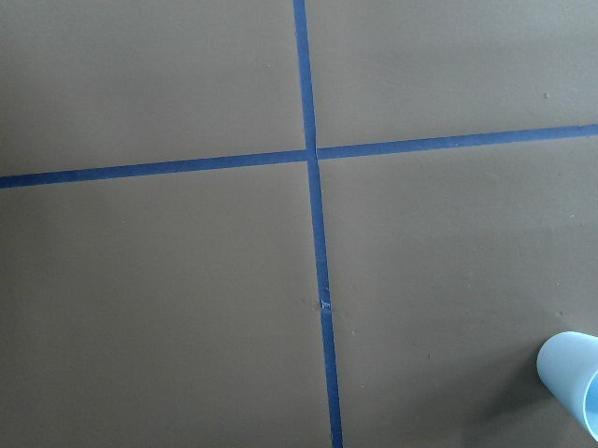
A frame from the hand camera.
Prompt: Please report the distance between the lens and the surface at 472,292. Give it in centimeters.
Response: I'd say 38.3 centimeters.

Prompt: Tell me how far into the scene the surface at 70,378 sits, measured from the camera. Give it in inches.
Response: It's 15.1 inches away.

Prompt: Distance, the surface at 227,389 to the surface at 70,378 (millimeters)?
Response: Around 139 millimeters, point to point.

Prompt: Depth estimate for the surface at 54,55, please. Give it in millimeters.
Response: 370 millimeters.

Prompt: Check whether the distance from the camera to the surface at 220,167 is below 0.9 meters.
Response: yes

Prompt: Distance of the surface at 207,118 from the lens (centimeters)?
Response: About 37.3 centimeters.

